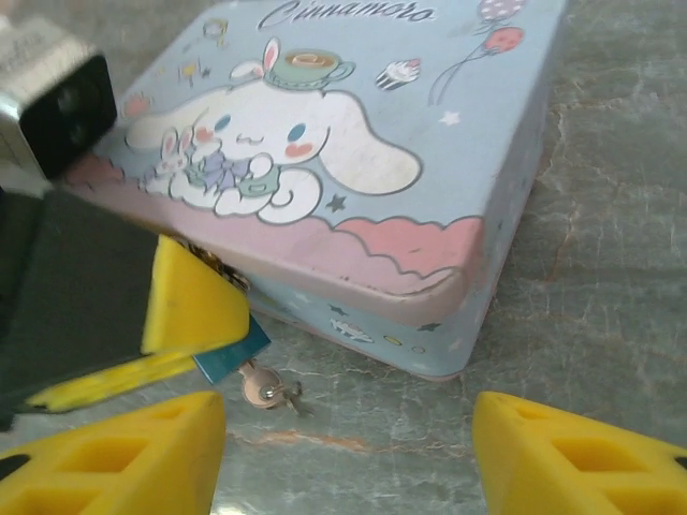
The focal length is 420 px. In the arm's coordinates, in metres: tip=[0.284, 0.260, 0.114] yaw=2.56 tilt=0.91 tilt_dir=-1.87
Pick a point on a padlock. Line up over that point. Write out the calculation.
Padlock: at (235, 358)
Going straight down, the gripper lands at: (427, 422)
Offset right in the image ≈ -0.050 m
Offset up in the image ≈ 0.018 m
Image right, in the arm's axes = (cos(yaw), sin(yaw)) = (cos(2.56), sin(2.56)) = (-0.836, 0.549)
Image up, in the arm's axes = (-sin(yaw), cos(yaw)) = (-0.549, -0.836)
Move = offset right × image right + offset up × image up = -0.050 × (-0.836, 0.549) + 0.018 × (-0.549, -0.836) = (0.032, -0.042) m
New position = tip + move = (0.284, 0.260) + (0.032, -0.042) = (0.316, 0.218) m
Distance to move = √(0.032² + (-0.042)²) = 0.053 m
Lined up already (within 0.02 m)? 0.053 ≥ 0.02, so no
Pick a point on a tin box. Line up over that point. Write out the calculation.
Tin box: at (355, 140)
Going straight down, the gripper lands at: (427, 422)
Offset right in the image ≈ 0.001 m
Offset up in the image ≈ 0.077 m
Image right, in the arm's axes = (cos(yaw), sin(yaw)) = (cos(2.56), sin(2.56)) = (-0.836, 0.549)
Image up, in the arm's axes = (-sin(yaw), cos(yaw)) = (-0.549, -0.836)
Move = offset right × image right + offset up × image up = 0.001 × (-0.836, 0.549) + 0.077 × (-0.549, -0.836) = (-0.043, -0.064) m
New position = tip + move = (0.284, 0.260) + (-0.043, -0.064) = (0.241, 0.196) m
Distance to move = √((-0.043)² + (-0.064)²) = 0.077 m
Lined up already (within 0.02 m)? 0.077 ≥ 0.02, so no
